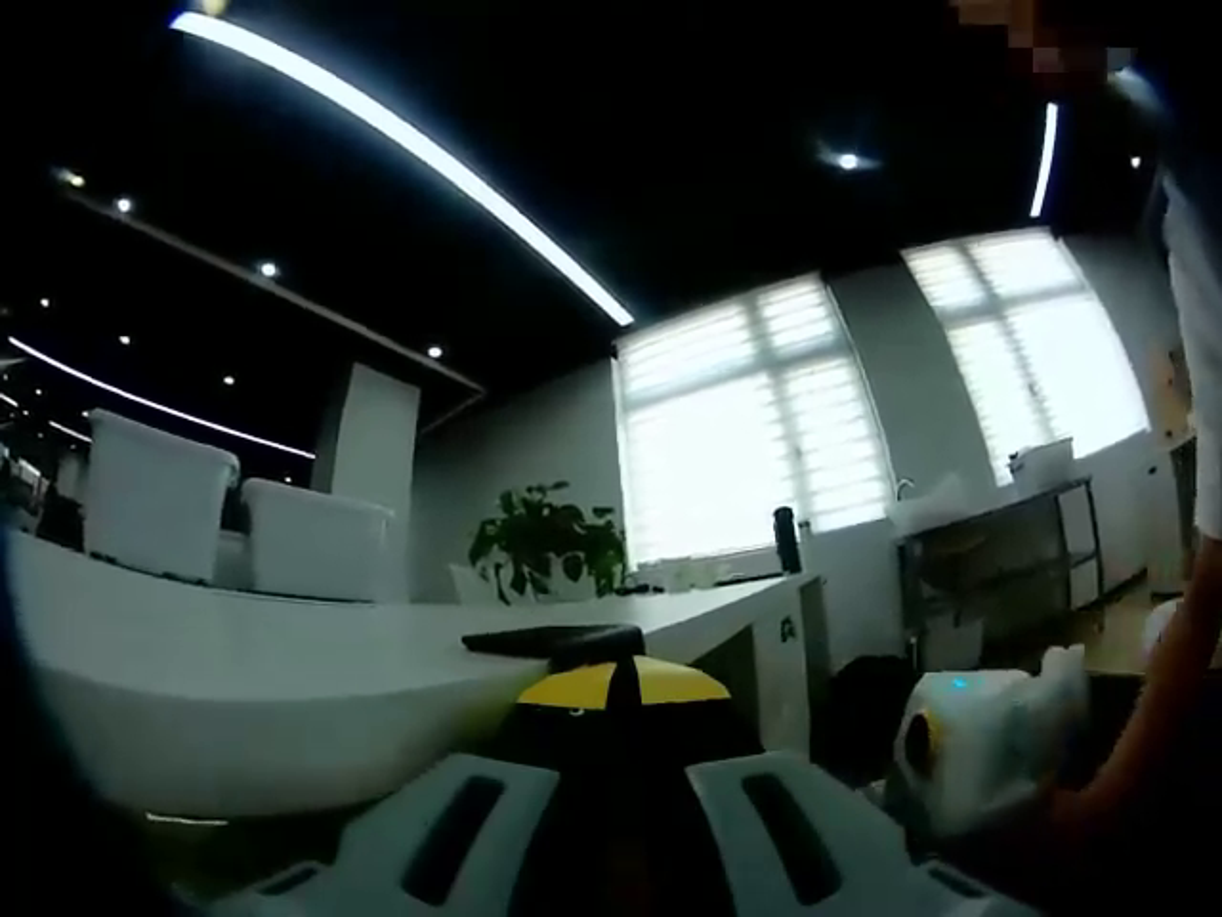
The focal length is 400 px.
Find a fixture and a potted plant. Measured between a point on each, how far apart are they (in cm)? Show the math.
Fixture: pixel (510, 218), depth ≈ 182.2 cm
Potted plant: pixel (537, 533), depth ≈ 99.9 cm
Gap across the image ≈ 154.0 cm
Depth gap = 182.2 − 99.9 = 82.3 cm
Distance = √(gap across the image² + depth gap²) = √(154.0² + 82.3²) = 174.6 cm
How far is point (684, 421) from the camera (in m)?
2.86
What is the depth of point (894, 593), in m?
1.80
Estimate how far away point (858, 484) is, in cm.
211.5
